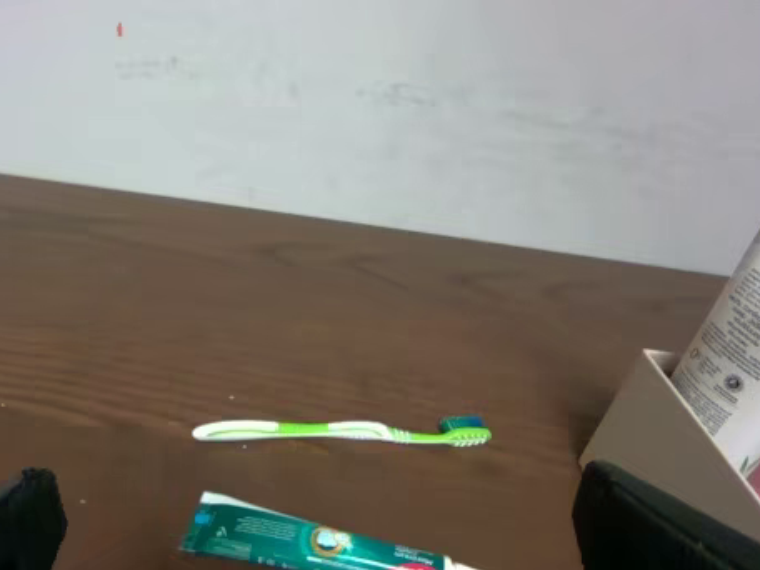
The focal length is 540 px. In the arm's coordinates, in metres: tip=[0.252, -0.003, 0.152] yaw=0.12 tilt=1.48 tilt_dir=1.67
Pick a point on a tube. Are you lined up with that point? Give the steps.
Tube: at (240, 532)
Going straight down, the gripper lands: below the picture
Gap right in the picture ≈ -0.007 m
Gap up in the picture ≈ 0.100 m
Picture right, in the arm's axes = (cos(yaw), sin(yaw)) = (cos(0.12), sin(0.12)) = (0.993, 0.120)
Picture up, in the arm's axes = (-sin(yaw), cos(yaw)) = (-0.120, 0.993)
Move = gap right × picture right + gap up × picture up = -0.007 × (0.993, 0.120) + 0.100 × (-0.120, 0.993) = (-0.019, 0.098) m
Goal = tip + move = (0.252, -0.003) + (-0.019, 0.098) = (0.233, 0.095) m
Length of the move = √((-0.019)² + 0.098²) = 0.100 m
Lined up (within 0.02 m)? 0.100 ≥ 0.02, so no
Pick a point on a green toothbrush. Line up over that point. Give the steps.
Green toothbrush: at (462, 430)
Going straight down, the gripper lands: below the picture
Gap right in the picture ≈ 0.127 m
Gap up in the picture ≈ 0.191 m
Picture right, in the arm's axes = (cos(yaw), sin(yaw)) = (cos(0.12), sin(0.12)) = (0.993, 0.120)
Picture up, in the arm's axes = (-sin(yaw), cos(yaw)) = (-0.120, 0.993)
Move = gap right × picture right + gap up × picture up = 0.127 × (0.993, 0.120) + 0.191 × (-0.120, 0.993) = (0.103, 0.205) m
Goal = tip + move = (0.252, -0.003) + (0.103, 0.205) = (0.355, 0.202) m
Length of the move = √(0.103² + 0.205²) = 0.229 m
Already lined up (within 0.02 m)? 0.229 ≥ 0.02, so no
